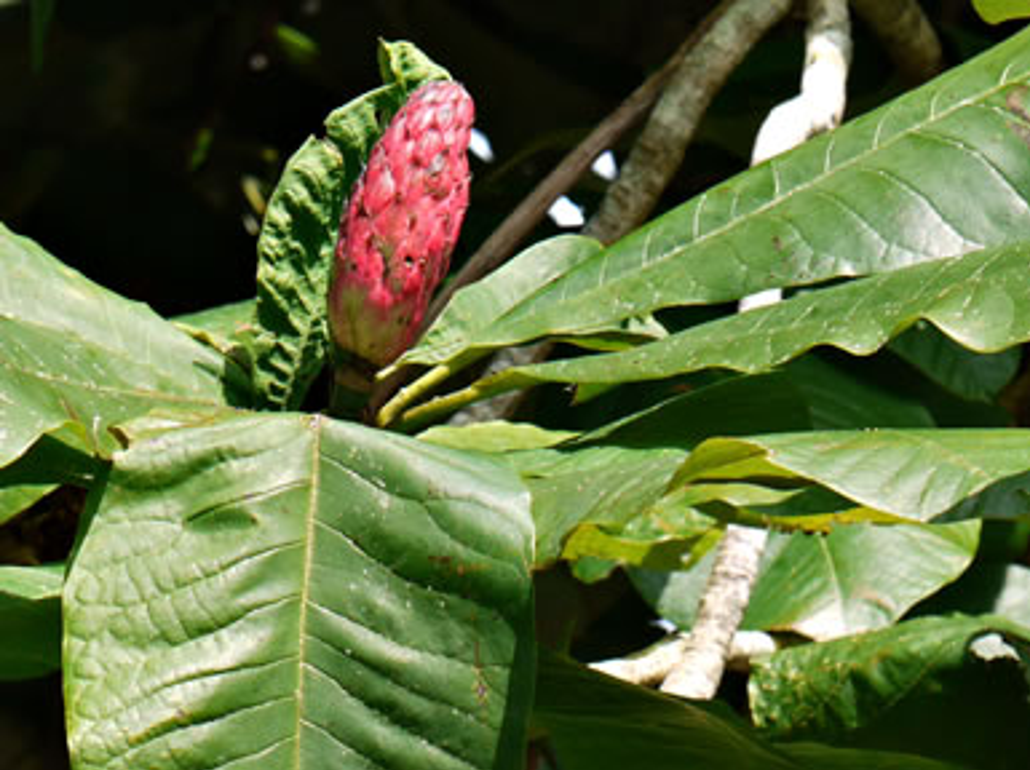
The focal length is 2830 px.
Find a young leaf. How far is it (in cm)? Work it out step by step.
Position in the image: (317, 231)
Opposite edges: (260, 402), (386, 44)
Size in the image = sqrt((386 - 260)**2 + (402 - 44)**2) = 380 px
True size ~ 13.3 cm
Depth = focal length * true size / size in the image = 2830 * 13.3 / 380 = 99.0 cm
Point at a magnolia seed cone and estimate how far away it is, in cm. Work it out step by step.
Position in the image: (402, 225)
Opposite edges: (359, 356), (448, 81)
Size in the image = sqrt((448 - 359)**2 + (356 - 81)**2) = 289 px
True size ~ 9.7 cm
Depth = focal length * true size / size in the image = 2830 * 9.7 / 289 = 95.0 cm
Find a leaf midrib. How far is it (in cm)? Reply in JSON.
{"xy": [298, 701], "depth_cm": 82.6}
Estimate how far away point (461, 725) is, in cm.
83.1
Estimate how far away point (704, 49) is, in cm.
133.0
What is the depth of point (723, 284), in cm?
99.7
